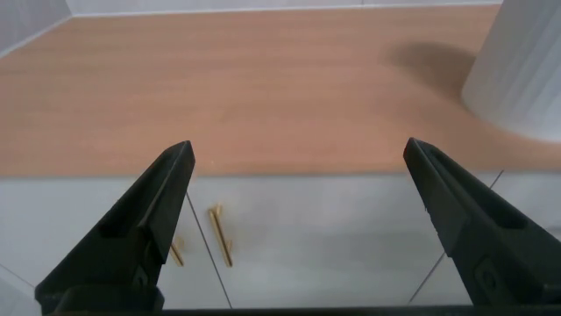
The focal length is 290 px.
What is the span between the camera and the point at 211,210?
0.36 metres

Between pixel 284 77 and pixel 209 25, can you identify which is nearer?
pixel 284 77

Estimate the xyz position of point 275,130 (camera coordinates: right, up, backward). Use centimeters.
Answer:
(-0.5, 3.7, -34.8)

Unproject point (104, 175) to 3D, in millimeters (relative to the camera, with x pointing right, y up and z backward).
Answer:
(-193, -17, -310)

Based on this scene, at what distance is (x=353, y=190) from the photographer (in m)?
0.34

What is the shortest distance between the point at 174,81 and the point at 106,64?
171 mm

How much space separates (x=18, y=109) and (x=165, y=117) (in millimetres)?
235

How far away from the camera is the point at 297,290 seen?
600 mm

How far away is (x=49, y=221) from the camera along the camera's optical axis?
39.6 cm

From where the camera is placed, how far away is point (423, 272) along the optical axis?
526 millimetres

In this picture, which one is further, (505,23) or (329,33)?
(329,33)

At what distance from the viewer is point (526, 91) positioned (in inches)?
11.71

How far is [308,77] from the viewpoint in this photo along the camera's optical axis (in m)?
0.45

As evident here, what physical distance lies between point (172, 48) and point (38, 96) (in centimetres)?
24.2

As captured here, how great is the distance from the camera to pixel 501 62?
0.31m

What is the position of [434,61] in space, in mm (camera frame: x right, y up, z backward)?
(267, 172, -485)

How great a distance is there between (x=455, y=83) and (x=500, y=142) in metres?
0.14

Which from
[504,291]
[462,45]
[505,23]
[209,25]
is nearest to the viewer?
[504,291]

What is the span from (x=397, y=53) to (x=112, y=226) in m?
0.54

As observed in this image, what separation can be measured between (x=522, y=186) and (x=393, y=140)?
0.576 feet

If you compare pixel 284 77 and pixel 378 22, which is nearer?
pixel 284 77

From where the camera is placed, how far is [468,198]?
0.09 meters

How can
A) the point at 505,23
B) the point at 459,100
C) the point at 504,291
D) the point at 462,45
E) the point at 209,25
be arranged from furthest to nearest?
the point at 209,25 → the point at 462,45 → the point at 459,100 → the point at 505,23 → the point at 504,291
